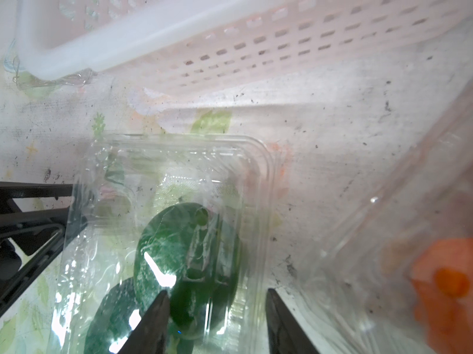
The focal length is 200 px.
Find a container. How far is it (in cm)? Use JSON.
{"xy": [243, 49], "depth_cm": 11.2}
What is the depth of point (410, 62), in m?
0.12
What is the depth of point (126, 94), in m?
0.22
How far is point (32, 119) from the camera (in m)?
0.29
